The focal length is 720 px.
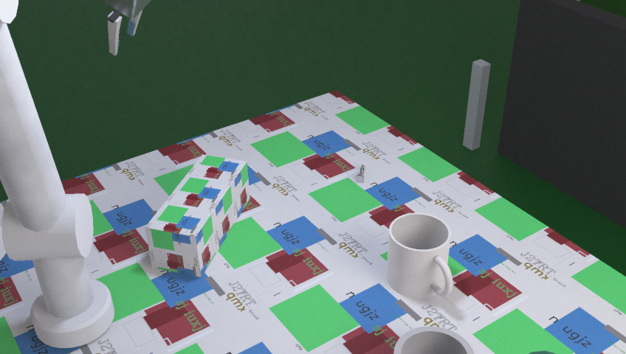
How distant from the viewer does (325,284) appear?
3.259 ft

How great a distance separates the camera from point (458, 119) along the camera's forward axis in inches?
115.24

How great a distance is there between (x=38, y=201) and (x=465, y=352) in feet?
1.669

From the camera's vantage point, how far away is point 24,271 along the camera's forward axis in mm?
1024

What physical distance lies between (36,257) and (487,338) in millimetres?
556

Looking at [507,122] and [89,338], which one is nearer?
[89,338]

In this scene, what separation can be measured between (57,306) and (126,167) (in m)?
0.397

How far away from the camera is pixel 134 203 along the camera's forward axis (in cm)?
115.7

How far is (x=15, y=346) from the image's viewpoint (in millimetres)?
907

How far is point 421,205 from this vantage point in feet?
3.742

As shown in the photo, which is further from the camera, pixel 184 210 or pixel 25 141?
pixel 184 210

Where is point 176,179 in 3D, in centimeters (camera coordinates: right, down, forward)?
(-23.0, 0.4, 121.1)

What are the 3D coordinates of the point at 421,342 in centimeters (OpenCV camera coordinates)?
(13.0, 19.9, 86.3)

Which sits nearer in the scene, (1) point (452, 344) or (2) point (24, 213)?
(2) point (24, 213)

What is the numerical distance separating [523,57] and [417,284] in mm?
1689

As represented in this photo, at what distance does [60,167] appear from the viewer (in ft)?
8.764

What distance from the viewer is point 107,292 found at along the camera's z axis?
93.6 centimetres
